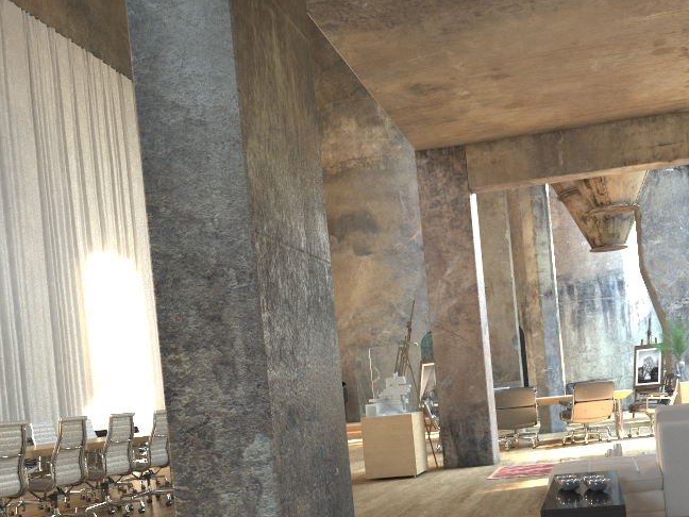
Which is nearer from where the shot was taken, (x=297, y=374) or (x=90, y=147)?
(x=297, y=374)

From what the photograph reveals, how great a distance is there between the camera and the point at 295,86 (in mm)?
4626

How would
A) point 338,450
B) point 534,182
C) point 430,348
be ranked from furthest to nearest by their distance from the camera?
point 430,348
point 534,182
point 338,450

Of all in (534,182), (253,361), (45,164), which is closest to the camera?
(253,361)

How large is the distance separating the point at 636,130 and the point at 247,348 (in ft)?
27.4

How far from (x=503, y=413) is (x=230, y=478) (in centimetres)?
981

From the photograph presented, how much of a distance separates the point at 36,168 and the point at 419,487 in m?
11.7

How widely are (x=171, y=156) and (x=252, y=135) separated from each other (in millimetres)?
333

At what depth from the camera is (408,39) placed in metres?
8.10

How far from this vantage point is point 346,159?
1025 inches

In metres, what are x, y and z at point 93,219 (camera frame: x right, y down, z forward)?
(-5.12, -0.74, 19.81)

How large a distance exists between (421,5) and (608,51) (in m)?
2.21

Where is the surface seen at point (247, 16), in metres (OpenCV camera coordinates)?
(-0.39, -0.97, 4.07)

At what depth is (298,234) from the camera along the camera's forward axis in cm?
435

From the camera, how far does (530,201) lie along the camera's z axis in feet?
56.5

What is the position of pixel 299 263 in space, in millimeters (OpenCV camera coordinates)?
(-203, 27, 4304)

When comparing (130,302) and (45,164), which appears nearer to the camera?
(45,164)

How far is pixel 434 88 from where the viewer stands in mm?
9370

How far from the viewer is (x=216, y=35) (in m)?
3.90

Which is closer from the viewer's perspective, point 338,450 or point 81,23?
point 338,450

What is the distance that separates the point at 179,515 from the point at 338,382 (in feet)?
4.05

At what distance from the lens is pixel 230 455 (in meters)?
3.68

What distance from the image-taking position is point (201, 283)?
12.5 feet
